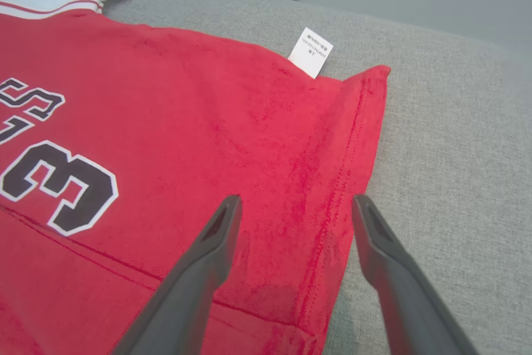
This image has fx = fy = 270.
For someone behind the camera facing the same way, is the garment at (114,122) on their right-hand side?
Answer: no
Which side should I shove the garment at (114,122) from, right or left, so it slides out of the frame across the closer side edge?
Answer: right
